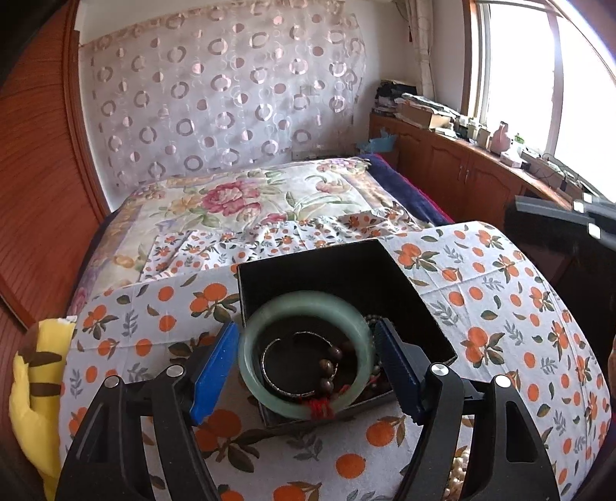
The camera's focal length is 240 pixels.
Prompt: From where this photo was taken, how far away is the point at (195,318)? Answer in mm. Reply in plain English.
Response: The point at (195,318) is at a depth of 213 mm.

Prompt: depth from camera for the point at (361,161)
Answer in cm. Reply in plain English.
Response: The point at (361,161) lies at roughly 129.0 cm from the camera.

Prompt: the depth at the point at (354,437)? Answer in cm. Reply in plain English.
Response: The depth of the point at (354,437) is 13.6 cm.

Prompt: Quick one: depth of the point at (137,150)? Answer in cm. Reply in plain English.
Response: Measured from the camera, the point at (137,150) is 139.4 cm away.

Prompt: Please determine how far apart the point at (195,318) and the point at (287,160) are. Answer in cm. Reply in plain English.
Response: As the crow flies, the point at (195,318) to the point at (287,160) is 197.2 cm.

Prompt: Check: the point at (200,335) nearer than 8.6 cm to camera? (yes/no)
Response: no

